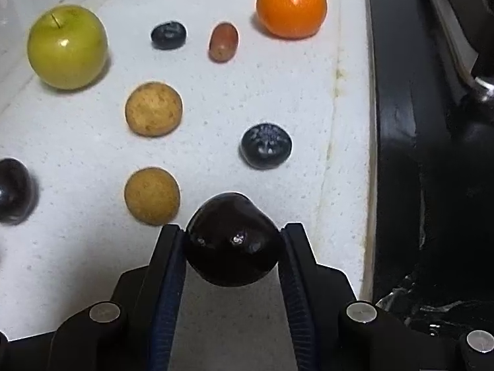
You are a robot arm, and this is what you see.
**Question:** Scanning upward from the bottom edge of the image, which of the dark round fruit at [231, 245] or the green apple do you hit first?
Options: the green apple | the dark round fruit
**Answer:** the dark round fruit

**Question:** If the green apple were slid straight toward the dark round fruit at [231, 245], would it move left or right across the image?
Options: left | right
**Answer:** right

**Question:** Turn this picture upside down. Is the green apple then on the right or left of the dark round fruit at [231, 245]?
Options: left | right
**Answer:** right

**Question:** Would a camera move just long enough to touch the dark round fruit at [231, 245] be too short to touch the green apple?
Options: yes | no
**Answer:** yes

